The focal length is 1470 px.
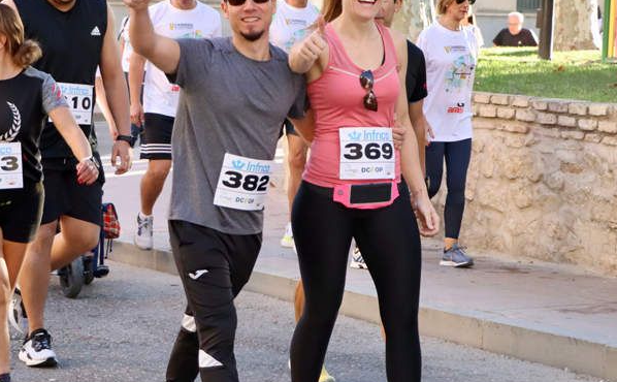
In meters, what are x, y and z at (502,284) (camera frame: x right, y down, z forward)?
(1.20, 0.58, 9.15)

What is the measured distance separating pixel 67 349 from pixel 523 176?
3.96 m

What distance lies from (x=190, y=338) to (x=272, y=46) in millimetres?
1120

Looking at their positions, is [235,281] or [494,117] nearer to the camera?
[235,281]

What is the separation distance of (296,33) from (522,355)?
2.95m

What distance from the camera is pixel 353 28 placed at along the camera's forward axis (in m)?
5.63

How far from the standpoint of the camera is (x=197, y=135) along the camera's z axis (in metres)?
5.30

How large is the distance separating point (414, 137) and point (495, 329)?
219 centimetres

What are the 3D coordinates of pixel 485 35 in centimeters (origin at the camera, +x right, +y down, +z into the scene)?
(381, -335, 3193)

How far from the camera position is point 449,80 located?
9.53 meters

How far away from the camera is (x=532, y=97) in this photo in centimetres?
1025

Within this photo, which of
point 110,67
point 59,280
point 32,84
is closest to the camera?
point 32,84

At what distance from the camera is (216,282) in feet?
17.1

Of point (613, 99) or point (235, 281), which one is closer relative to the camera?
point (235, 281)

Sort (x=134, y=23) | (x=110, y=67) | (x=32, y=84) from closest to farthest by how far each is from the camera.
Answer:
(x=134, y=23) → (x=32, y=84) → (x=110, y=67)

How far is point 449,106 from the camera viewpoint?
31.4 feet

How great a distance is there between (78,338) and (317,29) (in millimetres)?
2932

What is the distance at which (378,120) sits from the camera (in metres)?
5.60

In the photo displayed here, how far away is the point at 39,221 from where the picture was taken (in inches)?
251

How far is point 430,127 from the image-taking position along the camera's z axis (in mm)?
9526

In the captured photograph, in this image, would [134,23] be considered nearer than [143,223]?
Yes

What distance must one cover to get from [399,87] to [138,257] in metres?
4.88

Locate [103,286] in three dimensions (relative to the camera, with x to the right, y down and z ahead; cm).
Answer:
(-131, 61, 936)
